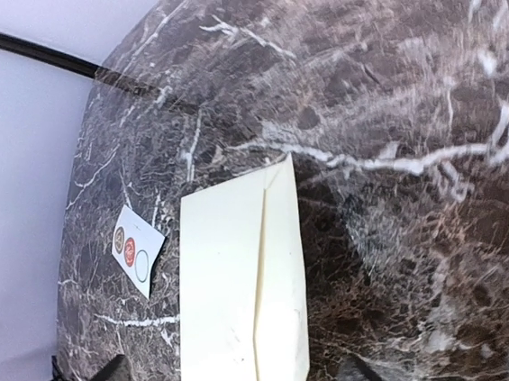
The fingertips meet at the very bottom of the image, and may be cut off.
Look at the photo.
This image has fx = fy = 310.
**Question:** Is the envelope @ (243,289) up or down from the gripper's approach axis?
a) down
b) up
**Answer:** a

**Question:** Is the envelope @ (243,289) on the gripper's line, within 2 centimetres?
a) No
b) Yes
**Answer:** a

